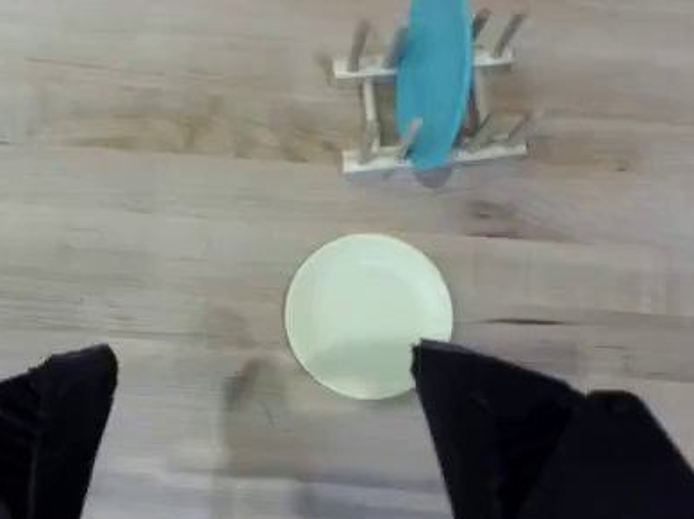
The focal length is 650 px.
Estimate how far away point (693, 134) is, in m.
0.465
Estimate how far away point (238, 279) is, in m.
0.463
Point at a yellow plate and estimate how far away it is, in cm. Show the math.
Position in the image: (368, 304)
Opposite edges: (316, 379), (415, 250)
Apparent size = √((415 - 316)² + (379 - 250)²) = 163 px
Actual size ≈ 11.3 cm
Depth = focal length · actual size / apparent size = 650 · 11.3 / 163 = 45.1 cm
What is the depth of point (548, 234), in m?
0.460
